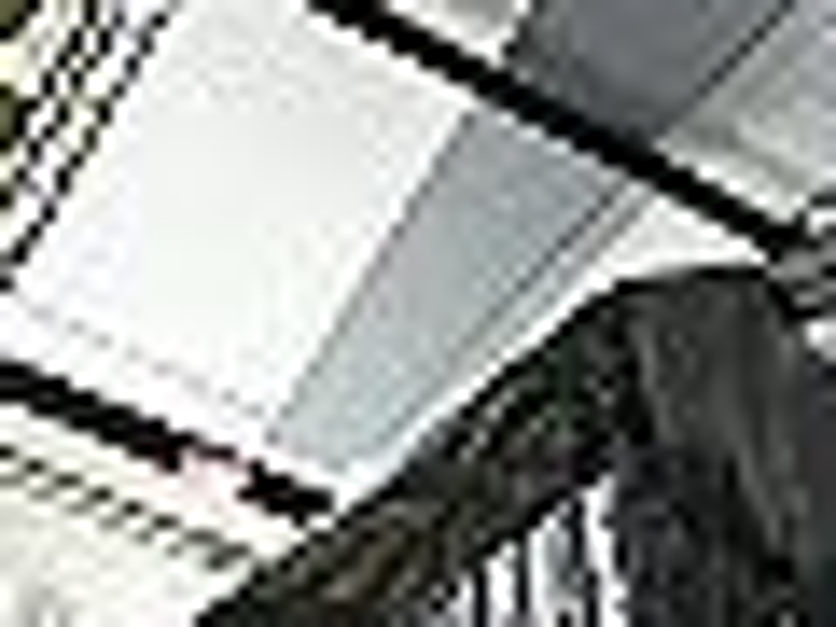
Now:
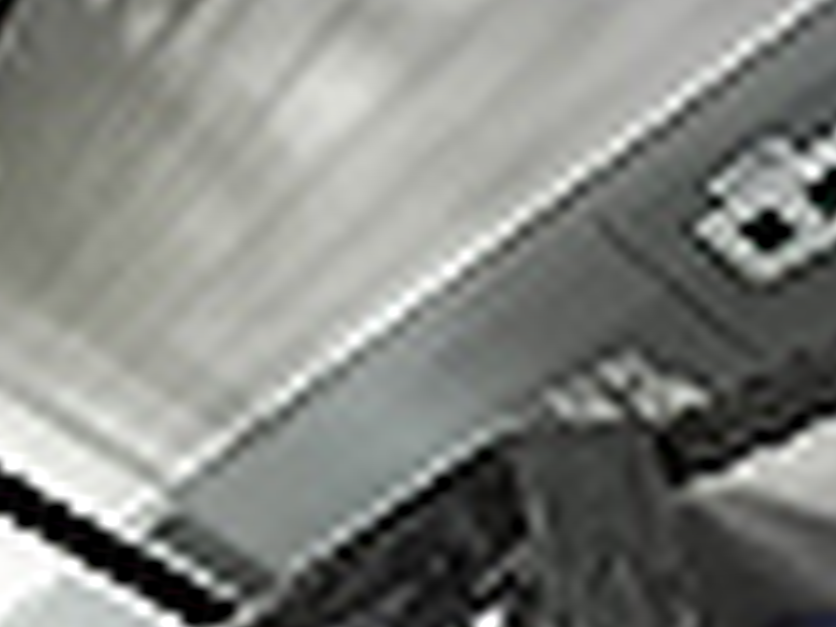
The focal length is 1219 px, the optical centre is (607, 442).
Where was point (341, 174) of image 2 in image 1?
out of view
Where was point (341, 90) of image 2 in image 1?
out of view
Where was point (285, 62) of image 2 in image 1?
out of view
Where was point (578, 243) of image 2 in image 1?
out of view
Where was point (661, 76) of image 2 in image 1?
out of view
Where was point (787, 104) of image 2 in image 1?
out of view
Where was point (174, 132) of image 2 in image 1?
out of view
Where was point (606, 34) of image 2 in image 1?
out of view
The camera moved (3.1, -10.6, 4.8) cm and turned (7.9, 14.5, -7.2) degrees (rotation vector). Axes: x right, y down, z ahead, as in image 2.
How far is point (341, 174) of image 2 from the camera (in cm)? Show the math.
In image 1: out of view, so can't triangulate
Estimated depth ≈ 50.6 cm
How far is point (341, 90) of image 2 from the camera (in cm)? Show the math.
In image 1: out of view, so can't triangulate
Estimated depth ≈ 47.2 cm
